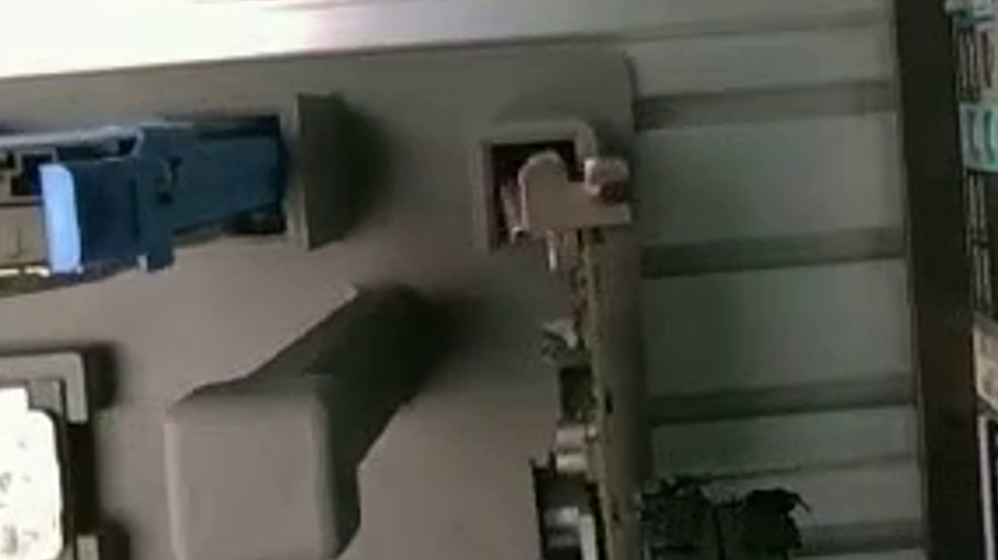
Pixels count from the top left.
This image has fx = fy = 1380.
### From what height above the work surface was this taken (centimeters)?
36.6

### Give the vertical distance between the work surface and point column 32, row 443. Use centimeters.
2.1

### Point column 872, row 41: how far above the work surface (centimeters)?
0.0

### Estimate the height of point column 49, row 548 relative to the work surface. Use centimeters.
2.1

